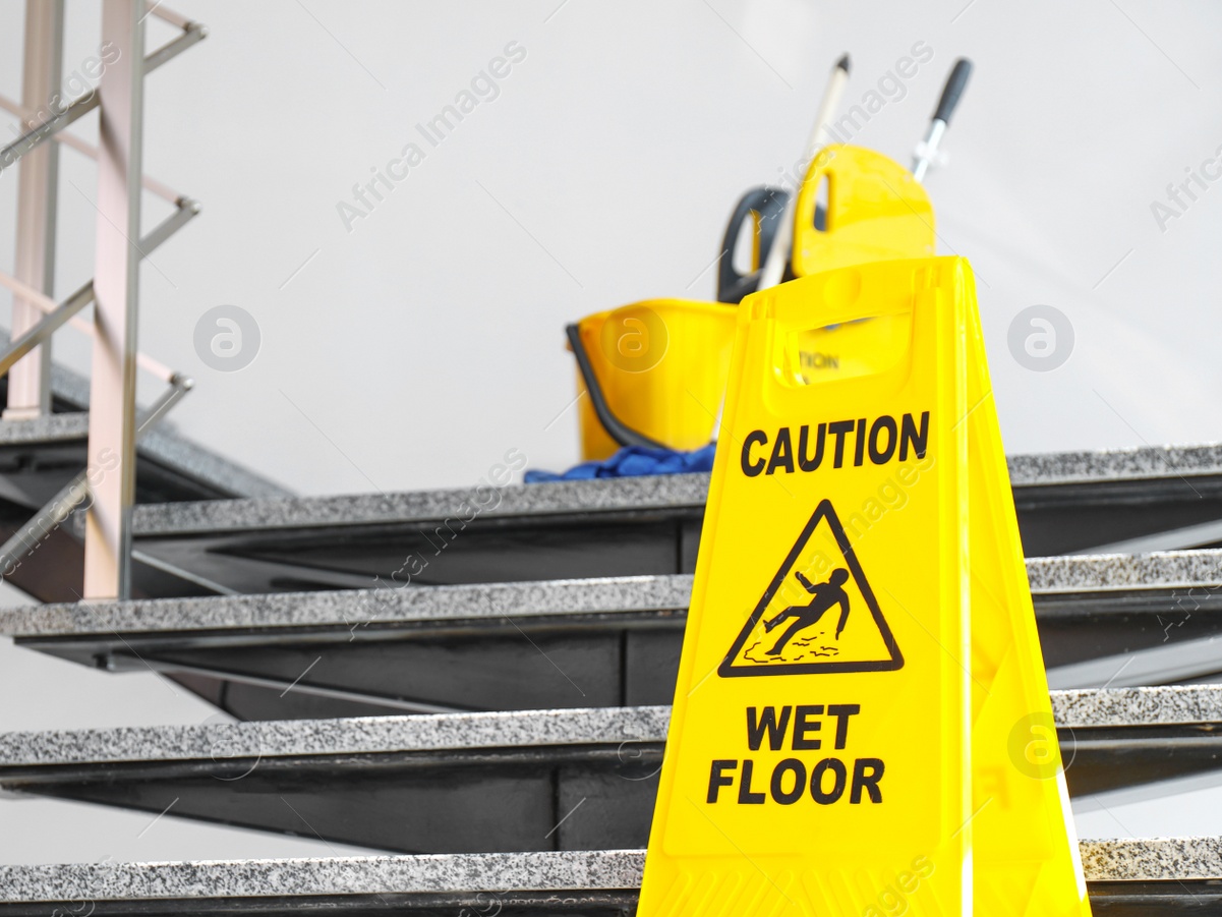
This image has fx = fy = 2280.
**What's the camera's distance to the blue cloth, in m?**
2.61

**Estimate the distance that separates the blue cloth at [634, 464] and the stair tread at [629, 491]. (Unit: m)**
0.29

